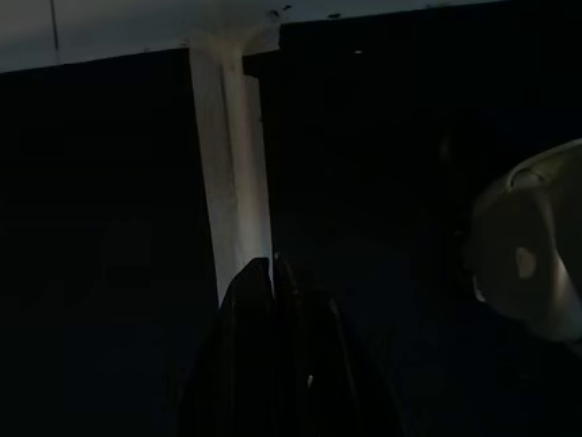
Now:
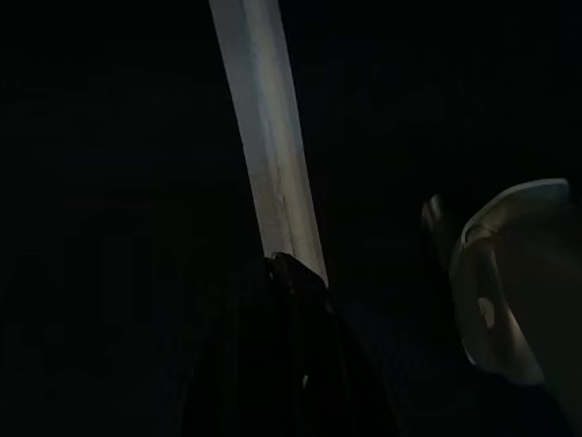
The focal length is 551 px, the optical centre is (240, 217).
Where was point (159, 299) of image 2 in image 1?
[127, 410]
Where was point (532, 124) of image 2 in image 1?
[486, 302]
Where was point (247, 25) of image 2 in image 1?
[233, 172]
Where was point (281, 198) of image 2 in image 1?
hidden
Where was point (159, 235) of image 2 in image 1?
[132, 353]
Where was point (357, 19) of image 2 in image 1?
[337, 182]
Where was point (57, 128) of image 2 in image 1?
[44, 240]
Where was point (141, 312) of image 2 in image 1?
[109, 419]
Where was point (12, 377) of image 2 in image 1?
out of view
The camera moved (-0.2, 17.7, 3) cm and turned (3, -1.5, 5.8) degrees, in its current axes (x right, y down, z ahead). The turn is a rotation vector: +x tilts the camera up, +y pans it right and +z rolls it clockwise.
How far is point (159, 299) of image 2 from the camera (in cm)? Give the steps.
Match in image 1: (127, 410)
Lens distortion: small
Corrected for the turn = (127, 410) rotated by (-3, 1.5, -5.8) degrees = (162, 452)
Parallax in y = 452 - 299 = 153 px
Pixels from centre = 452 - 217 = 235 px
Depth = (focal length * move down - pixels from centre * move ahead) / parallax = (551 * 17.7 - 235 * 3) / 153 = (9752.7 - 705) / 153 = 9047.7 / 153 = 59.1 cm
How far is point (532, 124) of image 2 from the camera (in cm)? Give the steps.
Match in image 1: (486, 302)
Lens distortion: small
Corrected for the turn = (486, 302) rotated by (-3, 1.5, -5.8) degrees = (515, 306)
Parallax in y = 306 - 124 = 182 px
Pixels from centre = 306 - 217 = 89 px
Depth = (focal length * move down - pixels from centre * move ahead) / parallax = (551 * 17.7 - 89 * 3) / 182 = (9752.7 - 267) / 182 = 9485.7 / 182 = 52.1 cm
